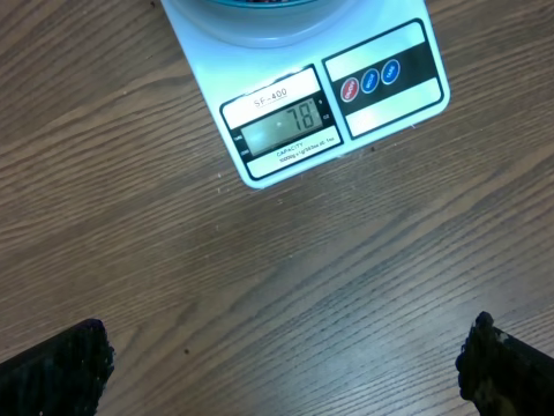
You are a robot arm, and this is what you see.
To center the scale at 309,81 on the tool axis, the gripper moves 11 millimeters right and 39 millimeters up.
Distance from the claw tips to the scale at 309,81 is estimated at 191 millimeters.
